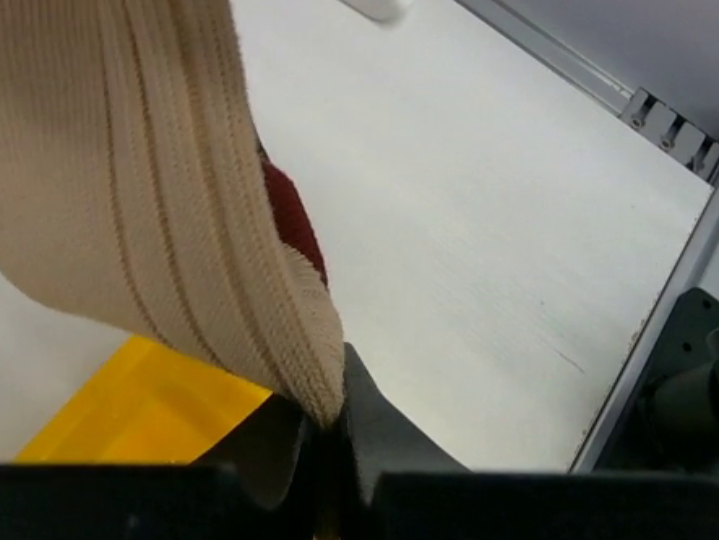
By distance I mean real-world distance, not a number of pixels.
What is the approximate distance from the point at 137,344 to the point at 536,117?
13.57 inches

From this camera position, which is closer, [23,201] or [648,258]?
[23,201]

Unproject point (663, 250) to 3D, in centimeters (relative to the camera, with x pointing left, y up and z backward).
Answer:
(-21.9, 1.4, -46.6)

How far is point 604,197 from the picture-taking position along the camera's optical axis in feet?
1.551

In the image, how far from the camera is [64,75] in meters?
0.105

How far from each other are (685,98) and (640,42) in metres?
0.062

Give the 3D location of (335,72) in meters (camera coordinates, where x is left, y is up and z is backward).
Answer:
(0.018, 0.142, -0.461)

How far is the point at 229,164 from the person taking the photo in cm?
8.1

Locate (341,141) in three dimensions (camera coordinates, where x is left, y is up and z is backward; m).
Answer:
(0.012, 0.087, -0.437)

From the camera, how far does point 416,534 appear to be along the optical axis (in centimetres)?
3.2

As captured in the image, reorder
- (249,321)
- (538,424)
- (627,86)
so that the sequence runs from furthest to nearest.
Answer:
1. (627,86)
2. (538,424)
3. (249,321)

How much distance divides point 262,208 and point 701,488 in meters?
0.059

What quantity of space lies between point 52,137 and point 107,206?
0.84 inches

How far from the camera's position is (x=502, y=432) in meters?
0.378

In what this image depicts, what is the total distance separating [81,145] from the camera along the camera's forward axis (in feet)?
0.338

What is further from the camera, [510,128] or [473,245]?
[510,128]

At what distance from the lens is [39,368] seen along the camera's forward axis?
1.079ft

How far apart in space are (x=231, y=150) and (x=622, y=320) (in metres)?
0.403

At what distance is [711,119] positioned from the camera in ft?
1.857

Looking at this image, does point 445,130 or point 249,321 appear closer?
point 249,321

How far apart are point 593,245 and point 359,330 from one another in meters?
0.186

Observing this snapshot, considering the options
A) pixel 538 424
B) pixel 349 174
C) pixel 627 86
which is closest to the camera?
pixel 538 424

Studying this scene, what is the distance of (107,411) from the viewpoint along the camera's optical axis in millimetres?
287
